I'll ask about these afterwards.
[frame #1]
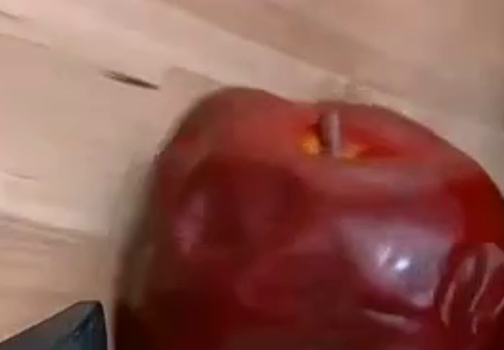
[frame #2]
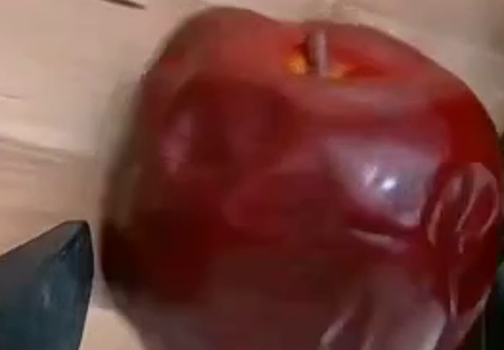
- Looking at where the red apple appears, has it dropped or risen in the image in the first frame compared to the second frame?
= dropped
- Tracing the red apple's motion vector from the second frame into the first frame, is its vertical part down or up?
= down
